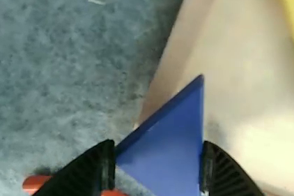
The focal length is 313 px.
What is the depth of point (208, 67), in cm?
12.7
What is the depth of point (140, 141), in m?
0.11
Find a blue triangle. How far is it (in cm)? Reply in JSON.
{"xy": [178, 127], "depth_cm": 11.0}
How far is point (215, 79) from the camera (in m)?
0.13
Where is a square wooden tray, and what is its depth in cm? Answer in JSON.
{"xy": [185, 47], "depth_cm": 11.7}
